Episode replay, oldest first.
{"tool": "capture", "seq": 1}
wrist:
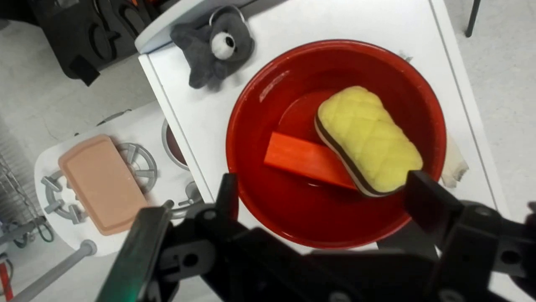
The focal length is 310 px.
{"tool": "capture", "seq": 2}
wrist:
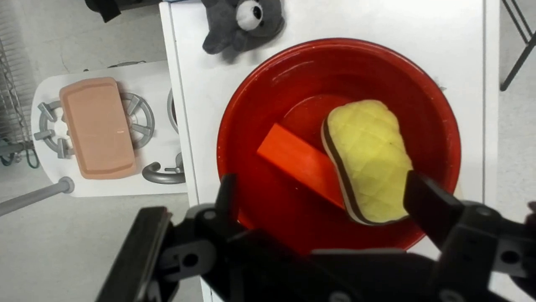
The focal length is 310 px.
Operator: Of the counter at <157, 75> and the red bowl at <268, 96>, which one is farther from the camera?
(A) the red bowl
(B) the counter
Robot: B
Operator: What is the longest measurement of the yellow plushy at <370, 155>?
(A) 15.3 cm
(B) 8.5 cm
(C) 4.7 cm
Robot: B
